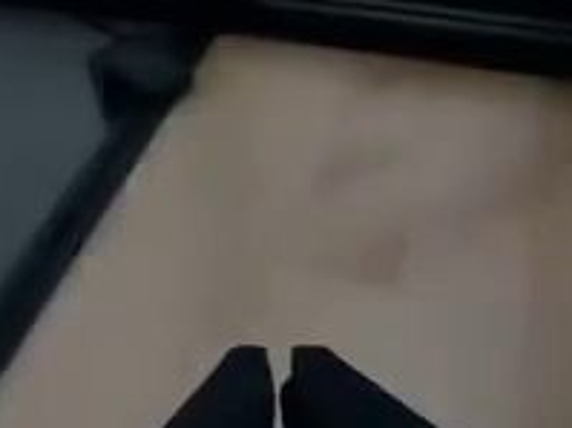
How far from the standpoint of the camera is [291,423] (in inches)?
3.60

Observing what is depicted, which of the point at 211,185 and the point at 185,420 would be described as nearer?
the point at 185,420

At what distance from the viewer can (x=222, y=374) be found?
96 millimetres

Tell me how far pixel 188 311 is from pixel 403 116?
0.505 ft

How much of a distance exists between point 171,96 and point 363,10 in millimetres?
109

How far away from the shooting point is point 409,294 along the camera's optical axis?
13.38 inches

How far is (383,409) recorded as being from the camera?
88mm

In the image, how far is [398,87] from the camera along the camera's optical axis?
0.45 m

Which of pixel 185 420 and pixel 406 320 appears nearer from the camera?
pixel 185 420

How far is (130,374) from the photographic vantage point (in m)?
0.30

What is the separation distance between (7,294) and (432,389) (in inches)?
5.94

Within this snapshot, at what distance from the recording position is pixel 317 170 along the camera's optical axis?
0.40 metres

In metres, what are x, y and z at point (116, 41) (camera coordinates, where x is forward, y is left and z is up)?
(0.462, 0.086, 0.086)

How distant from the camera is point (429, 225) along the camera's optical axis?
37.0 cm

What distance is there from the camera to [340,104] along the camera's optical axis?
1.428ft

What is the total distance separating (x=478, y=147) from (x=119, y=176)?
0.15 meters

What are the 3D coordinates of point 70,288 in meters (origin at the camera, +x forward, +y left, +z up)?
(0.334, 0.079, -0.027)

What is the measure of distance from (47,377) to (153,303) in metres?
0.05

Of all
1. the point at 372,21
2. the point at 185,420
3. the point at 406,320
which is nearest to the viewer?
the point at 185,420

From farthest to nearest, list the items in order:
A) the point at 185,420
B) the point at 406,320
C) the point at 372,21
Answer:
the point at 372,21
the point at 406,320
the point at 185,420

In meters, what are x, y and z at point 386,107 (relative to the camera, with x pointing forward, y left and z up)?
(0.434, -0.044, 0.048)

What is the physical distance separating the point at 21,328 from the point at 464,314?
0.15 metres
